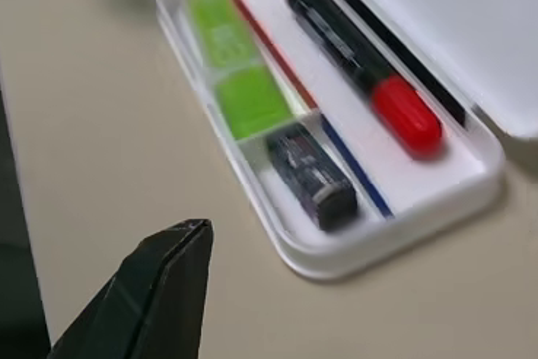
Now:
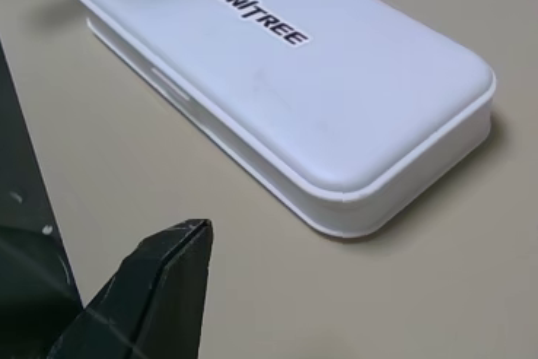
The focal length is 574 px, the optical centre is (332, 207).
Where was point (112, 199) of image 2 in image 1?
[99, 232]
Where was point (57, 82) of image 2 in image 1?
[56, 111]
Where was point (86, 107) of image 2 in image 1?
[82, 137]
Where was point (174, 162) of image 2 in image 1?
[161, 197]
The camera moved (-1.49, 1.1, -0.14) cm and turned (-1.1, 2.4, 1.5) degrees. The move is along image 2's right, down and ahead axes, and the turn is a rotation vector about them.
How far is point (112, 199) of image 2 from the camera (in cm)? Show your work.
In image 1: (99, 232)
Lens distortion: small
With the camera's turn undone = (99, 232) rotated by (1.1, -2.4, -1.5) degrees = (71, 228)
Disparity in x = 71 - 112 = -41 px
Pixels from centre = 71 - 332 = -261 px
Depth = (focal length * move right - pixels from centre * move ahead) / disparity = (574 * (-1.49) - (-261) * (-0.14)) / (-41) = (-855.26 - 36.54) / (-41) = -891.8 / (-41) = 21.8 cm
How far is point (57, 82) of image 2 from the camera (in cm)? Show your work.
In image 1: (56, 111)
Lens distortion: small
With the camera's turn undone = (56, 111) rotated by (1.1, -2.4, -1.5) degrees = (22, 105)
Disparity in x = 22 - 57 = -35 px
Pixels from centre = 22 - 332 = -310 px
Depth = (focal length * move right - pixels from centre * move ahead) / disparity = (574 * (-1.49) - (-310) * (-0.14)) / (-35) = (-855.26 - 43.4) / (-35) = -898.66 / (-35) = 25.7 cm
